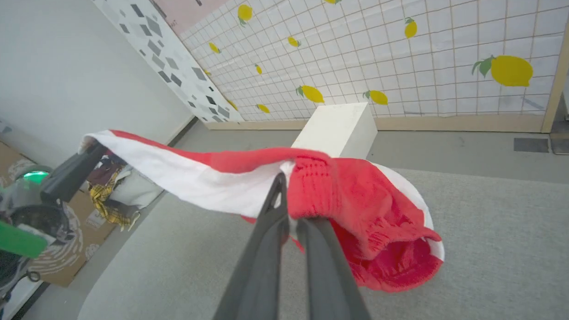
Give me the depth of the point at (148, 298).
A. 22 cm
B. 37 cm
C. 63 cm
B
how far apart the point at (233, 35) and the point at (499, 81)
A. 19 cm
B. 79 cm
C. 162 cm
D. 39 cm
B
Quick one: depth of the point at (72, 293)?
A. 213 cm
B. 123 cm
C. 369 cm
B
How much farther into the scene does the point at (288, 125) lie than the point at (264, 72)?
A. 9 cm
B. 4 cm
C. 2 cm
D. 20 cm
D
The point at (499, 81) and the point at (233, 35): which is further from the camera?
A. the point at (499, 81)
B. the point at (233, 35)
B
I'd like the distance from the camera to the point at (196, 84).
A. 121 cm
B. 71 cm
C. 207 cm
A
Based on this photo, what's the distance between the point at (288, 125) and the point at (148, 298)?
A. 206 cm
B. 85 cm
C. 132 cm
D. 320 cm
B
